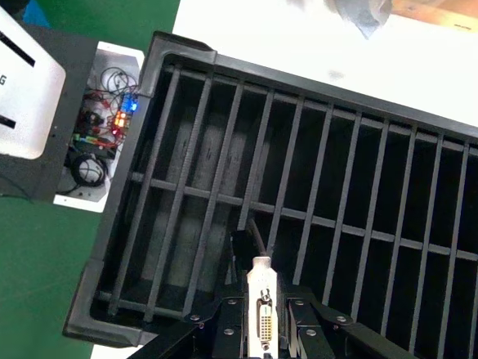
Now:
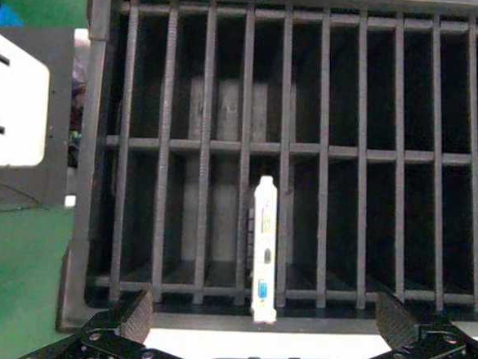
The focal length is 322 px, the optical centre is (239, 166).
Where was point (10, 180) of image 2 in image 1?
[4, 169]
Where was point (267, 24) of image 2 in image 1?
[281, 105]
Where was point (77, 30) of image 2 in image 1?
[100, 42]
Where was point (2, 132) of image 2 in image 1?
[13, 126]
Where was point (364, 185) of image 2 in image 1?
[335, 252]
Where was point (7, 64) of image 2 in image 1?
[32, 64]
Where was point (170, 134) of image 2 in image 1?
[186, 181]
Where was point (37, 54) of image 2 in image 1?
[58, 56]
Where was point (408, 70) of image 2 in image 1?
[386, 161]
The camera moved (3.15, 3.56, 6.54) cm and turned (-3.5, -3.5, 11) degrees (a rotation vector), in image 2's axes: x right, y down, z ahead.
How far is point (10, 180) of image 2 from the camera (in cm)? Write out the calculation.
Same point in image 1: (4, 169)
Lens distortion: small
Without the rotation = (4, 169) rotated by (3.5, 3.5, -11) degrees = (36, 191)
Shift in x = 36 - 10 = 26 px
Pixels from centre = 36 - 239 = -203 px
Depth = (focal length * move right - pixels from centre * move ahead) / shift = (322 * 3.15 - (-203) * 6.54) / 26 = (1014.3 - (-1327.62)) / 26 = 2341.92 / 26 = 90.1 cm
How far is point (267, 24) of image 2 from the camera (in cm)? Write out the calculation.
Same point in image 1: (281, 105)
Lens distortion: small
Without the rotation = (281, 105) rotated by (3.5, 3.5, -11) degrees = (287, 75)
Shift in y = 75 - 24 = 51 px
Pixels from centre = 75 - 166 = -91 px
Depth = (focal length * move down - pixels from centre * move ahead) / shift = (322 * 3.56 - (-91) * 6.54) / 51 = (1146.32 - (-595.14)) / 51 = 1741.46 / 51 = 34.1 cm
